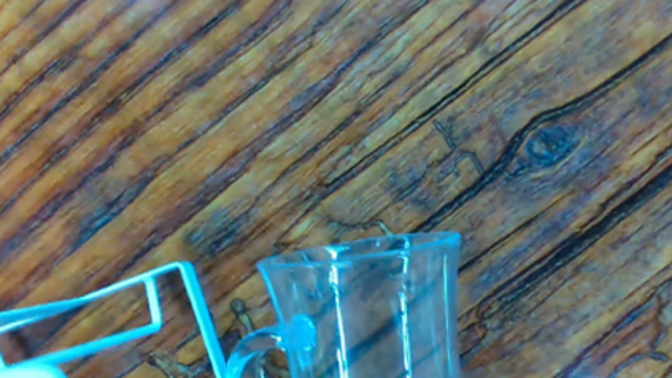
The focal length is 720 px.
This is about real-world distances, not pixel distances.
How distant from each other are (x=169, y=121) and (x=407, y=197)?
5.20 inches

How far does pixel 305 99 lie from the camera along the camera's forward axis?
1.229 feet

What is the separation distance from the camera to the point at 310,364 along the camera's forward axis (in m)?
0.338

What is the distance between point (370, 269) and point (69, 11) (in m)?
0.213

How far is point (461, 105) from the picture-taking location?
14.32 inches

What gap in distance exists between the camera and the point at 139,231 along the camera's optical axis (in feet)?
1.251

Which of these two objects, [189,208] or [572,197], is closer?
[572,197]

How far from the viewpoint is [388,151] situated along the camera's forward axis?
0.367 meters

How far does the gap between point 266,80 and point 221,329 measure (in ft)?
0.432

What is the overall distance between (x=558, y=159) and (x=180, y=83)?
0.199 meters

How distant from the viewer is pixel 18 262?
388mm

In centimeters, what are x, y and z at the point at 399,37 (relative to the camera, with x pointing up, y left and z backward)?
(7.8, -3.3, -37.1)

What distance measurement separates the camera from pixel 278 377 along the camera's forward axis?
366mm

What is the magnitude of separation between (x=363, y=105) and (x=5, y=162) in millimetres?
195

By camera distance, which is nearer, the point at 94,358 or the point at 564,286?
the point at 564,286

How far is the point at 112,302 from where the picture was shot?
1.246 feet

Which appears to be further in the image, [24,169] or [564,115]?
[24,169]

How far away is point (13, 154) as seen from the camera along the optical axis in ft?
1.289

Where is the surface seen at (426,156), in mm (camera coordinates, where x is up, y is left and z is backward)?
(17, -46, -364)

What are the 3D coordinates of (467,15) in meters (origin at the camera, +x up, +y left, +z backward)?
(0.088, -0.067, -0.367)

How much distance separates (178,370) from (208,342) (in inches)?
0.91
